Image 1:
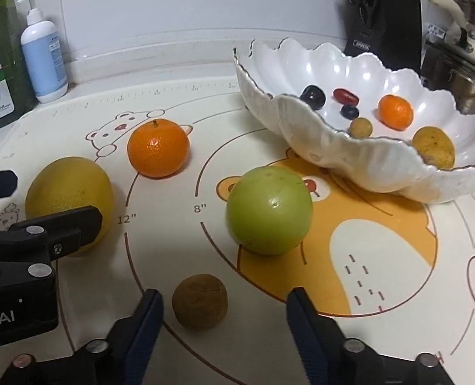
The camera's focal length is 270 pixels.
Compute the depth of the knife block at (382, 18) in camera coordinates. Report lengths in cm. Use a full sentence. The range from the camera to the knife block at (382, 18) is 33.6 cm.
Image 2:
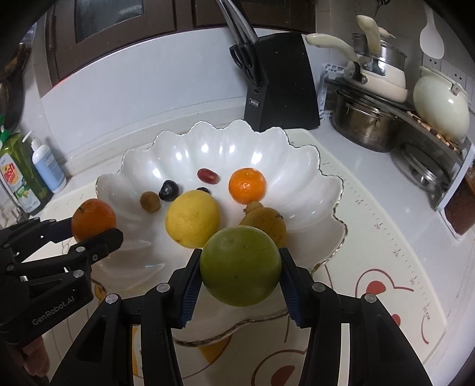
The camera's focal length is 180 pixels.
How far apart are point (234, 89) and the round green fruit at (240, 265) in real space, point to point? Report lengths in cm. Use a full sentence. The estimated distance from the round green fruit at (240, 265) to point (234, 89) is 42.2 cm.
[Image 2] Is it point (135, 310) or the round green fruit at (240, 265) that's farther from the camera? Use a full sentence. When point (135, 310) and the round green fruit at (240, 265) are compared by camera distance, the farther is the round green fruit at (240, 265).
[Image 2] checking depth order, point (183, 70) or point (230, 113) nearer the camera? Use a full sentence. Weighing point (183, 70) against point (230, 113) for camera distance, the nearer is point (183, 70).
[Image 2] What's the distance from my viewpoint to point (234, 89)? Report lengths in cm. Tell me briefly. The range from the camera to point (234, 89) is 37.8 cm.
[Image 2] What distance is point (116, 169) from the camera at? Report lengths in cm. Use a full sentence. From where the picture was taken, point (116, 169) is about 32.5 cm away.
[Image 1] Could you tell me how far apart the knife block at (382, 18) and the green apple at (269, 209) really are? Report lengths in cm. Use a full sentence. Measured in 3D, the distance from the knife block at (382, 18) to the green apple at (269, 209) is 43.6 cm.
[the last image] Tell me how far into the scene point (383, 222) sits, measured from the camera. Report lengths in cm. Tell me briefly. The camera sees point (383, 222) at a depth of 20.6 cm.
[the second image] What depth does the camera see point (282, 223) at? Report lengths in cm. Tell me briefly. The camera sees point (282, 223) at a depth of 16.7 cm.
